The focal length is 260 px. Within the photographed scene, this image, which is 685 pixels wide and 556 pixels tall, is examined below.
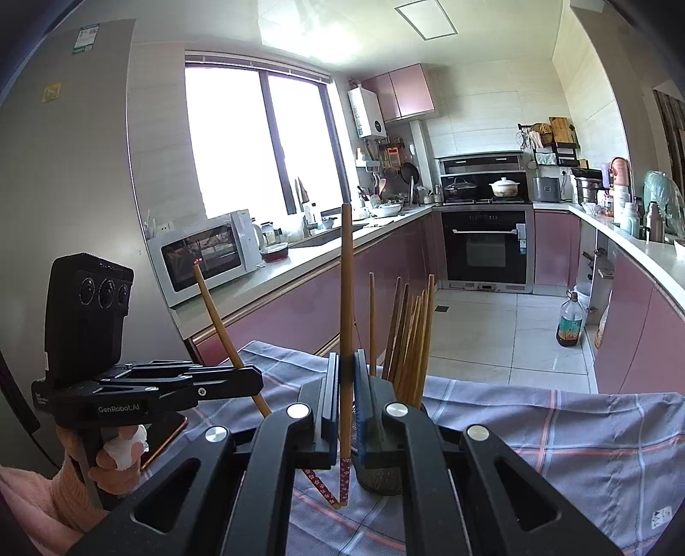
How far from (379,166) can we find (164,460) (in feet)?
8.733

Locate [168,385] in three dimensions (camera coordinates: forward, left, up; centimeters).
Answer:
(11.9, 10.0, -5.1)

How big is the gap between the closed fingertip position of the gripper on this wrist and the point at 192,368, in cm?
11.7

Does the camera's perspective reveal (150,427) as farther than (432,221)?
No

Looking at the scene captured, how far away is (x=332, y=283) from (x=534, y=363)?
125.4cm

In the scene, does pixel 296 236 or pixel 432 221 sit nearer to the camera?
pixel 296 236

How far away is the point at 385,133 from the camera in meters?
2.303

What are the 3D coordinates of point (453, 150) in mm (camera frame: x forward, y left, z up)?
(2253, -1127, 1508)

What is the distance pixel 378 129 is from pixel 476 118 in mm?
1037

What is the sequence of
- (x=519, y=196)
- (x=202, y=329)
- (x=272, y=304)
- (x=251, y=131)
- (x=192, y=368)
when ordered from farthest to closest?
(x=519, y=196), (x=251, y=131), (x=272, y=304), (x=202, y=329), (x=192, y=368)

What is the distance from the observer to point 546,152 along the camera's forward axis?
64.25 inches

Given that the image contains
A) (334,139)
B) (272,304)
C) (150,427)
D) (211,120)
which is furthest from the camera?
(334,139)

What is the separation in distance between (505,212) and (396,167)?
4.103 feet

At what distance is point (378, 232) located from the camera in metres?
1.416

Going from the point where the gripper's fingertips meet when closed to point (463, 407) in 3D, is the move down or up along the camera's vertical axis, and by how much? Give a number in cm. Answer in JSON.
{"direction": "down", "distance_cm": 11.9}

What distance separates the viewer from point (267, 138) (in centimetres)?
157.2

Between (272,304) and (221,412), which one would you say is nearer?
(221,412)

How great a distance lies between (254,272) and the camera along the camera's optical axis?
101.9 cm

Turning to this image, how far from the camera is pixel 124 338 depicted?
0.419 m

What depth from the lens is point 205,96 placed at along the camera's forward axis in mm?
1100

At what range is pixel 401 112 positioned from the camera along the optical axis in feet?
6.976

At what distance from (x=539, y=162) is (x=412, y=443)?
9.137 ft

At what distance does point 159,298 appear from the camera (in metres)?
0.490

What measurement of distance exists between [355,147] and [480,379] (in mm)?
2146

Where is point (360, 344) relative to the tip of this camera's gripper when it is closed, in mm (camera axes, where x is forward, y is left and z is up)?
(1212, -83, -210)

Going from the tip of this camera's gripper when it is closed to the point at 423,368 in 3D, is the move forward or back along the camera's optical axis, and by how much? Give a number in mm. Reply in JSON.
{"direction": "forward", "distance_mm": 121}

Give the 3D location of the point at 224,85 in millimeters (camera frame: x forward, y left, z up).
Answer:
(1190, 795, 1403)
